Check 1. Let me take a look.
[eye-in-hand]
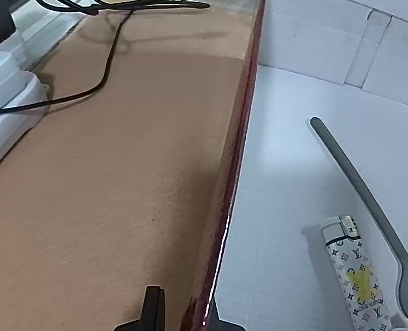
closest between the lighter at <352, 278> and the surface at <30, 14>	The lighter at <352, 278>
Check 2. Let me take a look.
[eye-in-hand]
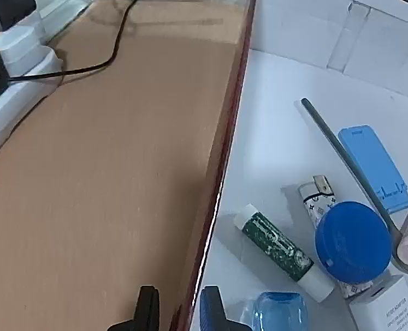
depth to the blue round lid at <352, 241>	173 millimetres
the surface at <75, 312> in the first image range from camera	152 millimetres
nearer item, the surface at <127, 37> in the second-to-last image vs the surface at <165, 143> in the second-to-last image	The surface at <165, 143> in the second-to-last image
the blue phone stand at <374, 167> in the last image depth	233 millimetres
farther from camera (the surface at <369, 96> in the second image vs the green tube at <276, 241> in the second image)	The surface at <369, 96> in the second image
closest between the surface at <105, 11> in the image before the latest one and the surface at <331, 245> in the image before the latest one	The surface at <331, 245> in the image before the latest one
